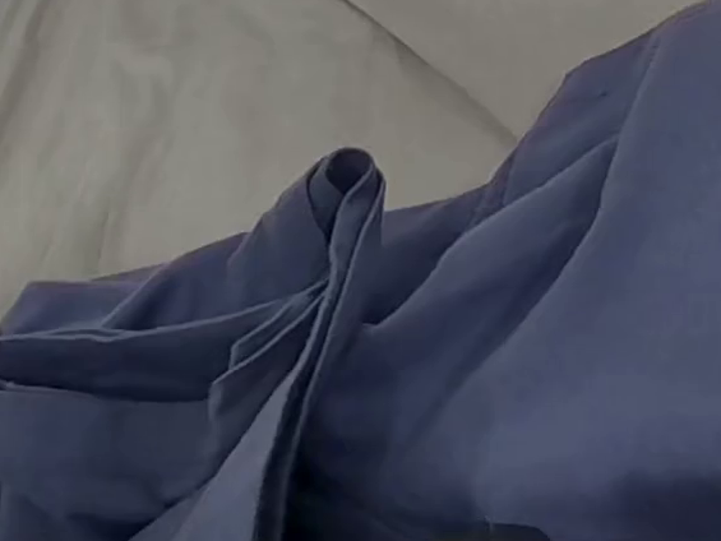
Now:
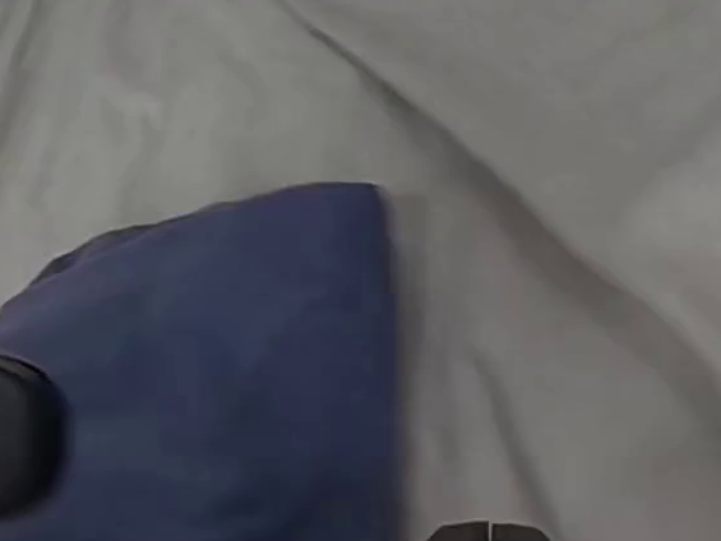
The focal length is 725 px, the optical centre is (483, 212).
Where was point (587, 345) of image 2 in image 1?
hidden
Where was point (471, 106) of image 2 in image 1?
[484, 55]
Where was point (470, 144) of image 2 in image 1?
[481, 91]
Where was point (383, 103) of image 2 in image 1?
[395, 56]
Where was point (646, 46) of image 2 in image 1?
out of view
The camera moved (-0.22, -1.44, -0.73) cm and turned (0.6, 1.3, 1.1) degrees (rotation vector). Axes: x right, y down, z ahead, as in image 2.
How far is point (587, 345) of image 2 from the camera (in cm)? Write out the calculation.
In image 1: hidden, so can't triangulate
Depth ≈ 18.9 cm
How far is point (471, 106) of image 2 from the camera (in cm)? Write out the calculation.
In image 1: (484, 55)
Lens distortion: small
With the camera's turn undone = (484, 55) rotated by (-0.6, -1.3, -1.1) degrees = (465, 63)
Shift in y = 63 - 106 = -43 px
Pixels from centre = 63 - 212 = -149 px
Depth = (focal length * move down - pixels from centre * move ahead) / shift = (725 * (-1.44) - (-149) * (-0.73)) / (-43) = (-1044 - 108.77) / (-43) = -1152.77 / (-43) = 26.8 cm
